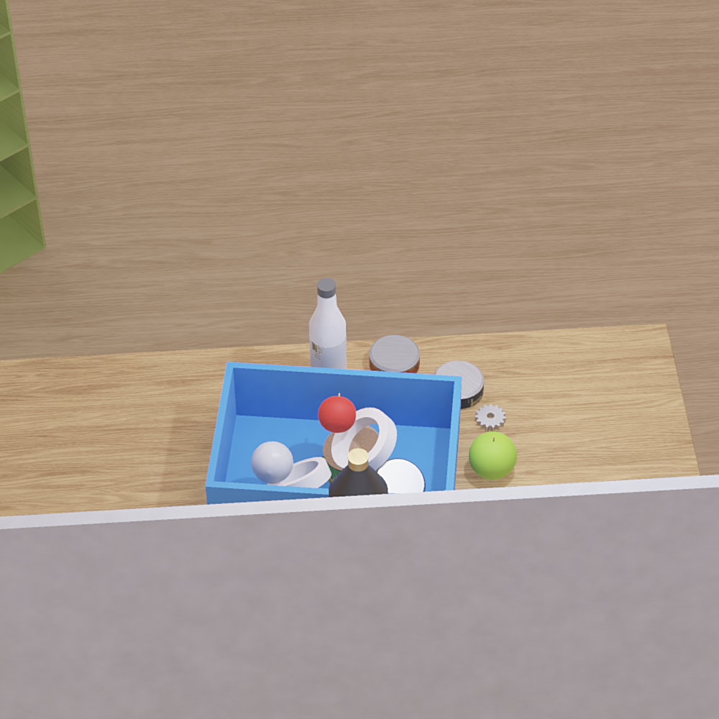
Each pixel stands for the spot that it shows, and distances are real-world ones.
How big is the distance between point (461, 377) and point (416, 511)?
729 mm

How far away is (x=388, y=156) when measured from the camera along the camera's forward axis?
17.867 ft

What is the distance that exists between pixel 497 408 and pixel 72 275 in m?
1.784

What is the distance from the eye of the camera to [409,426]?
364.3 centimetres

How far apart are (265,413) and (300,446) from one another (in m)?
0.086

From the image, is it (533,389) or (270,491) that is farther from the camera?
(533,389)

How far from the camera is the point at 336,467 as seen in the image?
11.616ft

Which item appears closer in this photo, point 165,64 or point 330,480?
point 330,480

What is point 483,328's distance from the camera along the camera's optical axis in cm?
505.2

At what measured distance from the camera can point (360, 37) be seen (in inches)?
226.51

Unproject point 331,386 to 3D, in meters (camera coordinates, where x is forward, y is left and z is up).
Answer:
(3.589, 0.045, -0.044)

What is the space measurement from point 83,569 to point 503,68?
304.2 centimetres

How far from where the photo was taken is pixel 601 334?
378.4cm

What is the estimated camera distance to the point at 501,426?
3.645m

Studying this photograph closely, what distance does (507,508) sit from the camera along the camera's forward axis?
2862 mm

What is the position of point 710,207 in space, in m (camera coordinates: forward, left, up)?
(5.317, -0.842, 0.364)

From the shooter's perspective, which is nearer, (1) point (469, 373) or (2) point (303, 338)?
(1) point (469, 373)
